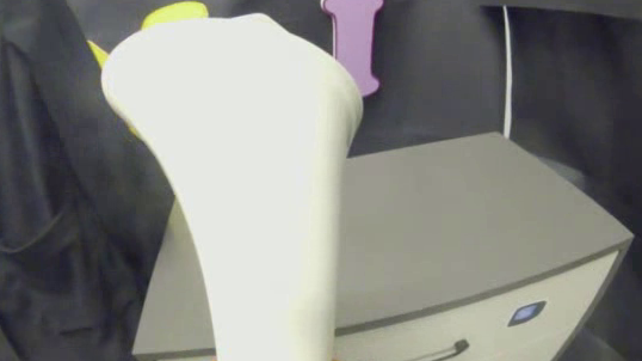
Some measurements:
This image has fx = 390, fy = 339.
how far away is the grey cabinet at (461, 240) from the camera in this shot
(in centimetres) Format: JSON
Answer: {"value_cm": 36.5}
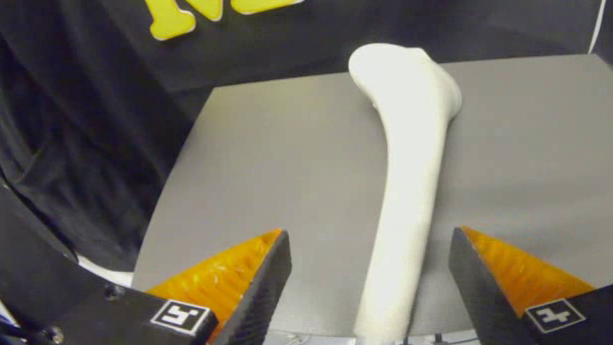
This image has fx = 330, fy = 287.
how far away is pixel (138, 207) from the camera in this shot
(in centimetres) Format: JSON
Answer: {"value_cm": 29.7}
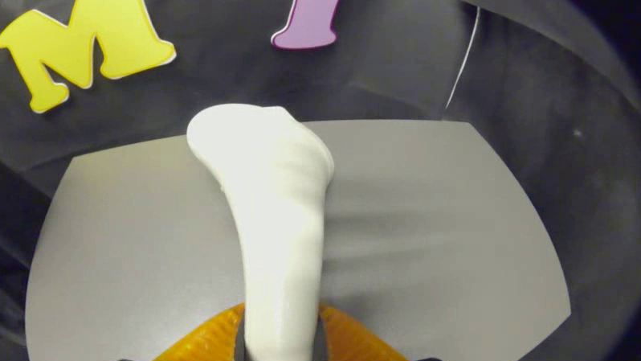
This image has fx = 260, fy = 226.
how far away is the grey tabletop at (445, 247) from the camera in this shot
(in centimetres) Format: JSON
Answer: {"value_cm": 18.5}
